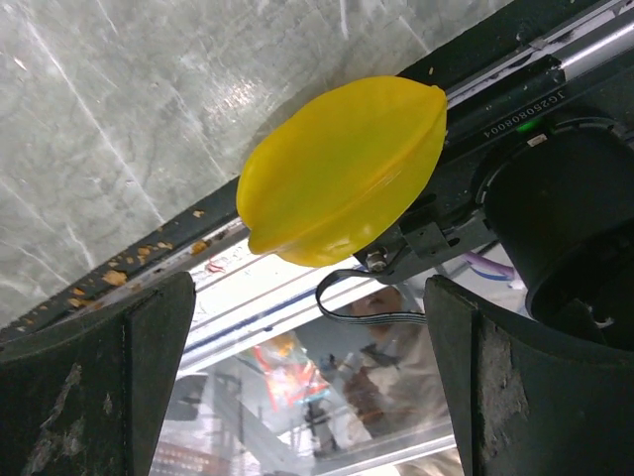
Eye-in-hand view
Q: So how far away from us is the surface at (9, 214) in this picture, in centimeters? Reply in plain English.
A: The surface at (9, 214) sits 17.3 centimeters from the camera.
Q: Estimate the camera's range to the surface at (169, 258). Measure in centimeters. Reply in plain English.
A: Seen from the camera, the surface at (169, 258) lies at a depth of 22.5 centimeters.
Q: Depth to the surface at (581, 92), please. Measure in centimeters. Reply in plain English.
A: The image puts the surface at (581, 92) at a depth of 15.9 centimeters.
